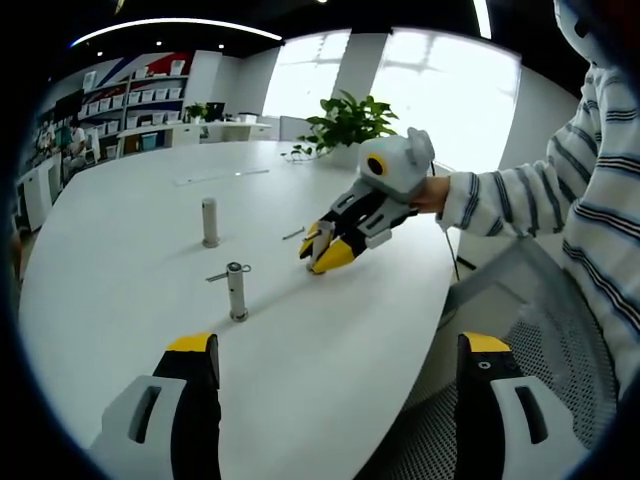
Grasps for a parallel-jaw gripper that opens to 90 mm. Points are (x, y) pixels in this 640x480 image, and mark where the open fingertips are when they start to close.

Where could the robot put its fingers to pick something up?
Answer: [[212, 305], [258, 282]]

